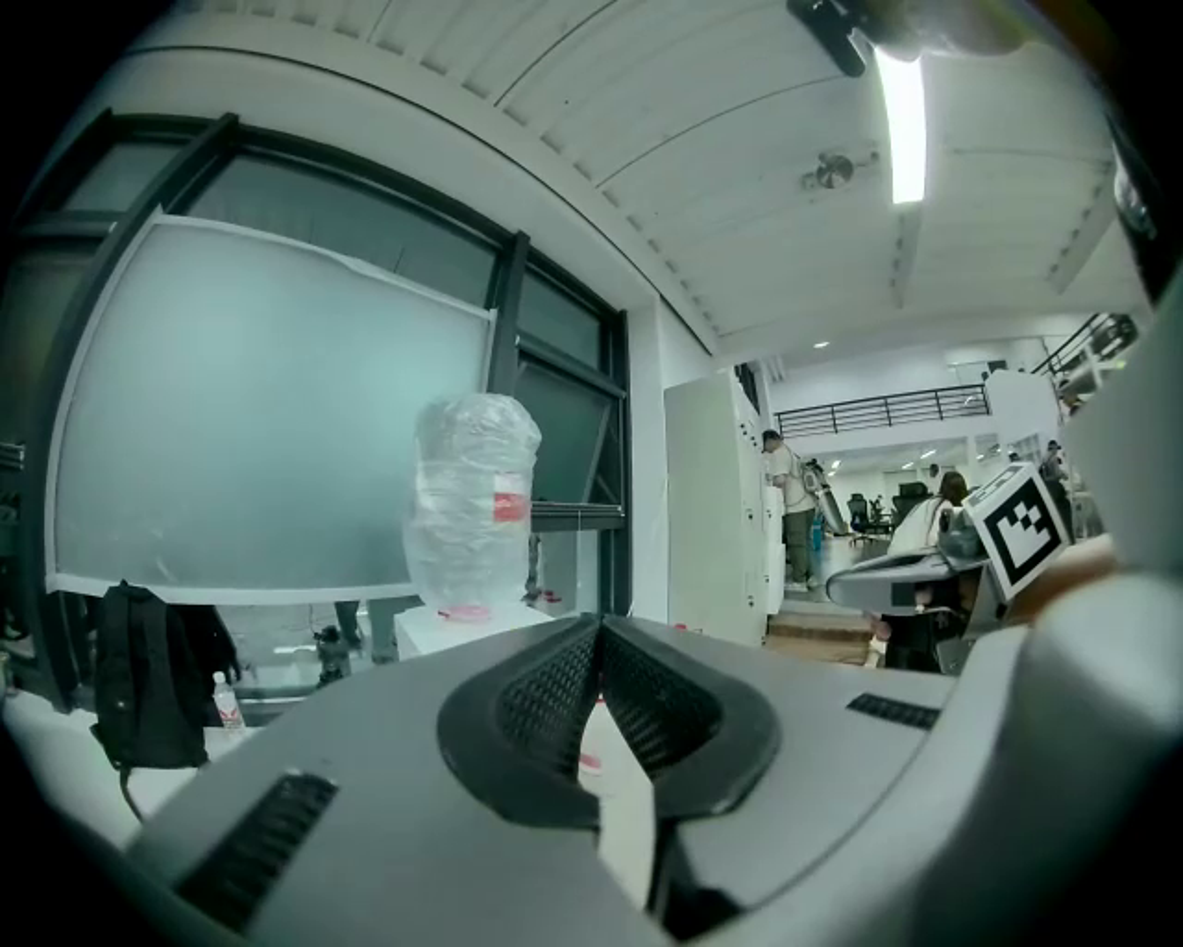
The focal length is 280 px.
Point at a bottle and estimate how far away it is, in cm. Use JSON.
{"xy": [475, 502], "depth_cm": 49.9}
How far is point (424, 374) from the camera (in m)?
0.99
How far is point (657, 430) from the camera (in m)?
1.70
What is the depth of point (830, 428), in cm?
591.4
